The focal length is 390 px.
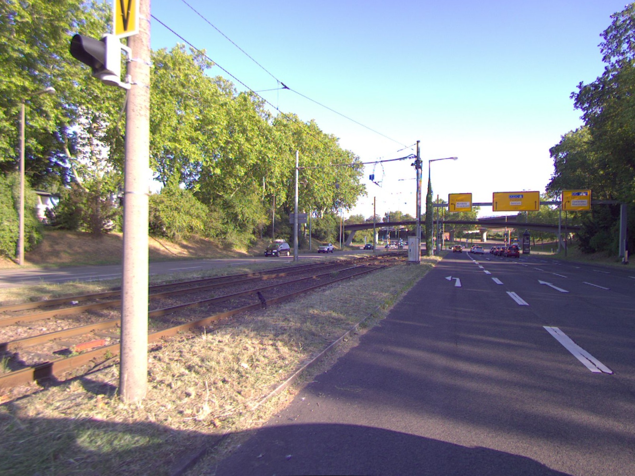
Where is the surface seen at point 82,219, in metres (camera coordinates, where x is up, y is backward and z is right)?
(1.47, -32.93, -19.32)

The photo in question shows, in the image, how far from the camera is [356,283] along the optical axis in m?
12.7

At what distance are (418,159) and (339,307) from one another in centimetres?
2078

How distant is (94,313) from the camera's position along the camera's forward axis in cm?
846

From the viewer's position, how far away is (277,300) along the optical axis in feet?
34.5

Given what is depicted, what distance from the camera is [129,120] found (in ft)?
11.4

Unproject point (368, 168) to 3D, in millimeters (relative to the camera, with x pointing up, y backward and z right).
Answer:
(4406, -25756, 3405)

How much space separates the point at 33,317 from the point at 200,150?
33002mm

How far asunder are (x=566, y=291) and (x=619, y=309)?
11.5ft

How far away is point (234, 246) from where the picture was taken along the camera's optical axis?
167 feet

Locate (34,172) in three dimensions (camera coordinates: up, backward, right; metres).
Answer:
(6.08, -38.65, -27.24)

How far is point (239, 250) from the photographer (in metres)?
49.2

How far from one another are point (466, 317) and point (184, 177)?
48687 millimetres

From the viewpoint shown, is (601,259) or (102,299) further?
(601,259)

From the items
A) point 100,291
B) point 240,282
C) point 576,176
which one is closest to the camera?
point 100,291

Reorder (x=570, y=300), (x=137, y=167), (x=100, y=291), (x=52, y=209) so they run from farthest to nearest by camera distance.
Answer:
(x=52, y=209), (x=100, y=291), (x=570, y=300), (x=137, y=167)

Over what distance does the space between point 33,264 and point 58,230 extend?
9.89 meters

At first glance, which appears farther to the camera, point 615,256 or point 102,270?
point 615,256

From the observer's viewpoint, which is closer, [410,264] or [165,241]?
[410,264]

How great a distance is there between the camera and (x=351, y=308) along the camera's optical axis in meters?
8.03

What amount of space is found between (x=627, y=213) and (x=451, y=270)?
30.9 metres

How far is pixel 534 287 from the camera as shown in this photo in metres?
13.6

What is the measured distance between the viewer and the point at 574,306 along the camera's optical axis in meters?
9.58
